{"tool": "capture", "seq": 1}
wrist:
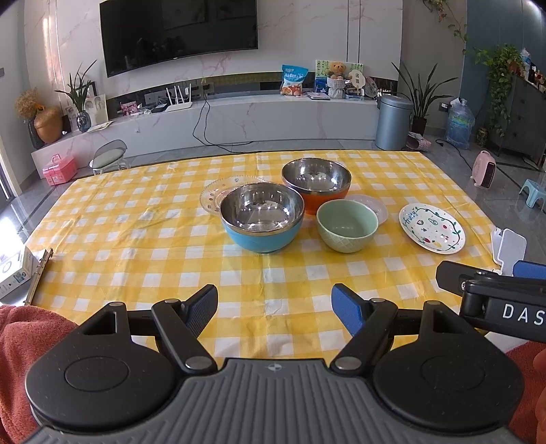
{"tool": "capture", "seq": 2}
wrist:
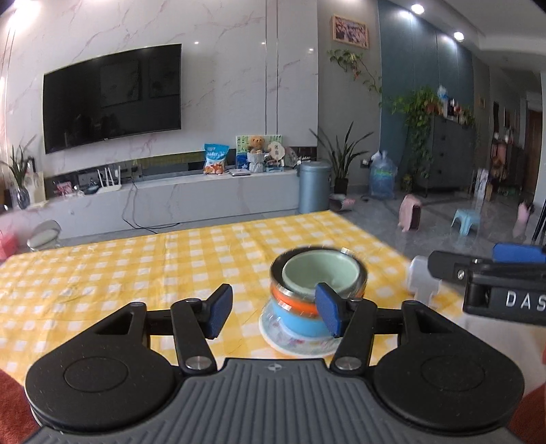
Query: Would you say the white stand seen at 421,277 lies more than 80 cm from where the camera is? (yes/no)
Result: No
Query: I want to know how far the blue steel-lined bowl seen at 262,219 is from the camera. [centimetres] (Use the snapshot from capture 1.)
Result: From the lens, the blue steel-lined bowl seen at 262,219 is about 38.5 cm away.
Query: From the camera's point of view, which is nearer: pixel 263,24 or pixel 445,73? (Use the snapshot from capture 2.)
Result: Comparing pixel 263,24 with pixel 445,73, the nearer to the camera is pixel 263,24.
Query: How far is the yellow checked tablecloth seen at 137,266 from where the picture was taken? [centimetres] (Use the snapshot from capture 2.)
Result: Seen from the camera, the yellow checked tablecloth seen at 137,266 lies at a depth of 48.7 cm.
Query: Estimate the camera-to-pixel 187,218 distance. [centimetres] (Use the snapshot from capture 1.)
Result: The distance from the camera to pixel 187,218 is 45.2 cm.
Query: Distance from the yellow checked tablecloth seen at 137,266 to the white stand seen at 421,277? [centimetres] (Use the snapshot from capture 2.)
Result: A string stretched from the white stand seen at 421,277 to the yellow checked tablecloth seen at 137,266 would measure 56.1 cm.
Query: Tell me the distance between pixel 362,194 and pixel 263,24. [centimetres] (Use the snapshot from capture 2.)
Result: Pixel 362,194 and pixel 263,24 are 180.0 cm apart.
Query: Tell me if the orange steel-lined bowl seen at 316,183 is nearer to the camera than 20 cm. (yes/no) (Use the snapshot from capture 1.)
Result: No
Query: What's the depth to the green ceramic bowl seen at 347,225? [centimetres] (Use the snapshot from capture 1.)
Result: From the lens, the green ceramic bowl seen at 347,225 is about 39.9 cm away.
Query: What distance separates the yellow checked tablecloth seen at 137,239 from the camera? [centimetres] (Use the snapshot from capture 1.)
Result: The yellow checked tablecloth seen at 137,239 has a depth from the camera of 41.0 cm.
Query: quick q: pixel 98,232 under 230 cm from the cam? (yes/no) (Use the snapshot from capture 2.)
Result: Yes
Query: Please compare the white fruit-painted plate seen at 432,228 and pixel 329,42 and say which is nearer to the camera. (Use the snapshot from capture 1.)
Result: Between the white fruit-painted plate seen at 432,228 and pixel 329,42, the lens is nearest to the white fruit-painted plate seen at 432,228.
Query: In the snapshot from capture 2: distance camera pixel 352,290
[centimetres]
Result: Pixel 352,290 sits 25.9 cm from the camera.
